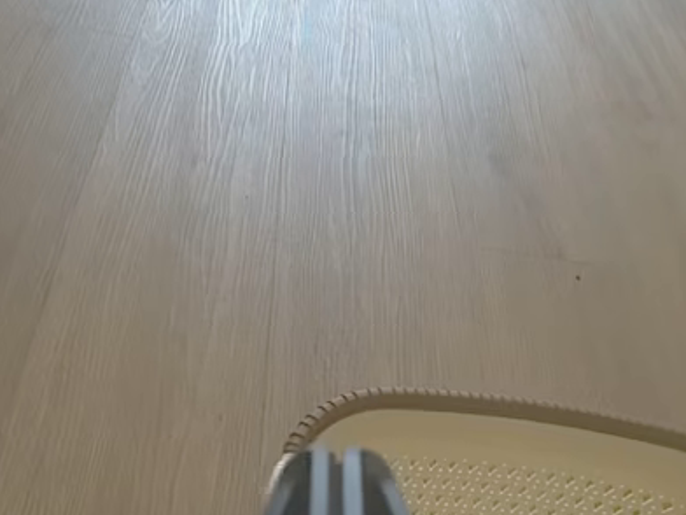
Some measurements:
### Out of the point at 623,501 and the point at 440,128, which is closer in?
The point at 623,501.

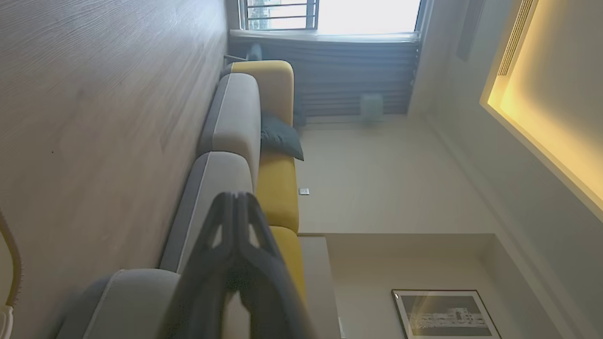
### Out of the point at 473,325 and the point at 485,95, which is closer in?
The point at 473,325.

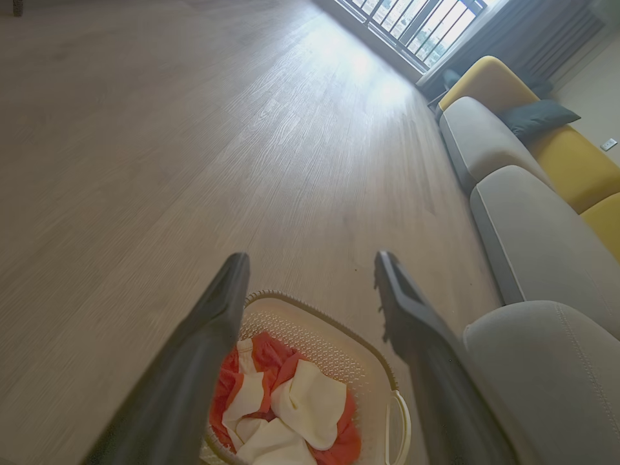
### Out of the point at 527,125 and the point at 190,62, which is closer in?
The point at 190,62.

